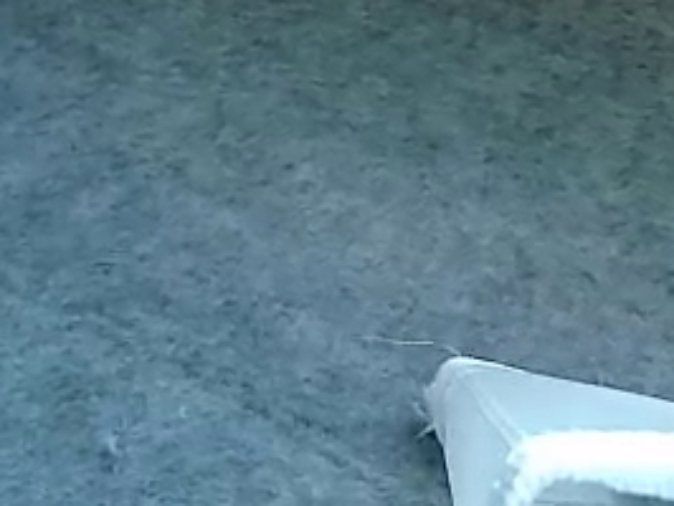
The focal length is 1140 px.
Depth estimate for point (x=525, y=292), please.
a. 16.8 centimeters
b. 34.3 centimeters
b.
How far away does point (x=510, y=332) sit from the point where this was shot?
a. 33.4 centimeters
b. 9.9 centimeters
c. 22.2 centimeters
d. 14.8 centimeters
a.
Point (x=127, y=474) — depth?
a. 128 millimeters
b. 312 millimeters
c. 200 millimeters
b.
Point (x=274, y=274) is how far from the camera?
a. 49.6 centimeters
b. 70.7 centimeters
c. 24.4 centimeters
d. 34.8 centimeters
d.
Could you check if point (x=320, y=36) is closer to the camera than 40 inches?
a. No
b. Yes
b.
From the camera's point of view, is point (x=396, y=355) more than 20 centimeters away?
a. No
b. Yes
b.
